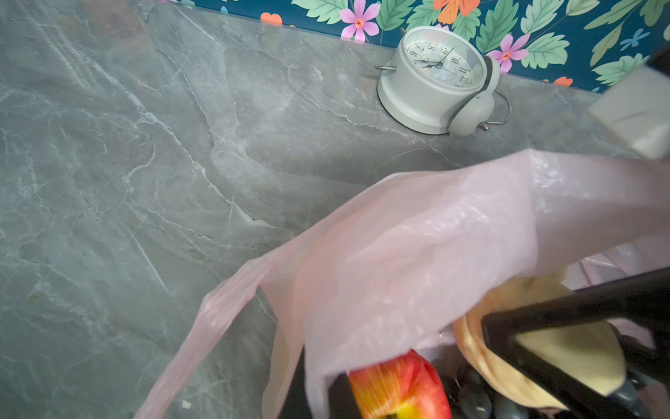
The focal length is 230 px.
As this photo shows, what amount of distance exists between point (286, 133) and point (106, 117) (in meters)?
0.171

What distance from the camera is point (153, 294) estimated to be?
17.2cm

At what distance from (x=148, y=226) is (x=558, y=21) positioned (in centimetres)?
57.0

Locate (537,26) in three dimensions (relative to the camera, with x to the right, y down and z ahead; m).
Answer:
(0.317, -0.254, 0.345)

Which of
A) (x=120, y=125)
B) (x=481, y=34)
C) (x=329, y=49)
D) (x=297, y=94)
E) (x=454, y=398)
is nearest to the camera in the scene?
(x=454, y=398)

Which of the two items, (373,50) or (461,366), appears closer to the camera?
(461,366)

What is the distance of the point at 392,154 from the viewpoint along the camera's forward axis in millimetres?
262

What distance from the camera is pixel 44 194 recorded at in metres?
0.188

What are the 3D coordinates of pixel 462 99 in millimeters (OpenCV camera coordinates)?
(148, -110, 246)

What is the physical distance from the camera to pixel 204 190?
21.0 centimetres

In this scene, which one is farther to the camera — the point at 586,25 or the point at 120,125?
the point at 586,25

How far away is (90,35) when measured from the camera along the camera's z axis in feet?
0.869

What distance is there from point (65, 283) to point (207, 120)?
6.60 inches

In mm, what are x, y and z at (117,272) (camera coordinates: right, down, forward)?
(-151, 42, 173)

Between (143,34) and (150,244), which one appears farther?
(143,34)

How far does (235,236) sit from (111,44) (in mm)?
265

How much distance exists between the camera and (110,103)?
232 millimetres

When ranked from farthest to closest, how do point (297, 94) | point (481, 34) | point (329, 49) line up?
point (481, 34) > point (329, 49) > point (297, 94)

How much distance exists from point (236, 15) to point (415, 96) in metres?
0.277

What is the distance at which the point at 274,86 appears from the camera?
276mm

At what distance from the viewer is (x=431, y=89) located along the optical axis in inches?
9.56

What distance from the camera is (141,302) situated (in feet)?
0.552

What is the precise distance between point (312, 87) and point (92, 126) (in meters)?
0.223
